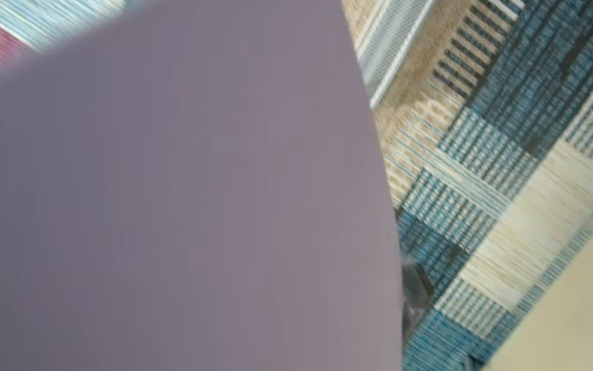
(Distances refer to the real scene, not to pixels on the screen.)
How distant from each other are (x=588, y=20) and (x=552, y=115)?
118 mm

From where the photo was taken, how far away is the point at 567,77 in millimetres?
514

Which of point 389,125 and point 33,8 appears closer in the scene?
point 389,125

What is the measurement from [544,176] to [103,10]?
26.46 inches

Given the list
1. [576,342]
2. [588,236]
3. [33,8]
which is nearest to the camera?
[576,342]

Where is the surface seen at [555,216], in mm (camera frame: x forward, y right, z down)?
(554, 395, 40)

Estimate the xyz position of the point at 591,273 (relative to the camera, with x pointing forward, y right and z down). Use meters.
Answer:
(0.446, 0.377, 0.102)

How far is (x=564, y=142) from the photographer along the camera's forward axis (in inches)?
20.89

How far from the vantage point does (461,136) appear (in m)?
0.577

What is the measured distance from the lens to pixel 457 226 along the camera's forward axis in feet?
1.994

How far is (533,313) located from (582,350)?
139 millimetres

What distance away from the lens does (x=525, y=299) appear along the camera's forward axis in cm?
59.6

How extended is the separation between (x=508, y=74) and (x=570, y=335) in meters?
0.339

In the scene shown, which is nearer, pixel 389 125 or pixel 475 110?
pixel 475 110

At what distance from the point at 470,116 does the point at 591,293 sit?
0.280 m

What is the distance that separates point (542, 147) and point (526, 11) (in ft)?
0.566

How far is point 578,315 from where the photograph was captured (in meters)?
0.427

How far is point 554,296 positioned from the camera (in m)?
0.497

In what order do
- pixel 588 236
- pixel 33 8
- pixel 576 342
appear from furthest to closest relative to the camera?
pixel 33 8, pixel 588 236, pixel 576 342

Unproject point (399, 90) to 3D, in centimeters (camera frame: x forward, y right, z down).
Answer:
(59.3, 15.2, -12.7)

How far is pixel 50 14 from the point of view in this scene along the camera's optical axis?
0.718 meters

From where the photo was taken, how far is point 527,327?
52.4 cm

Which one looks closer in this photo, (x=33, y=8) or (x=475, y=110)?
(x=475, y=110)
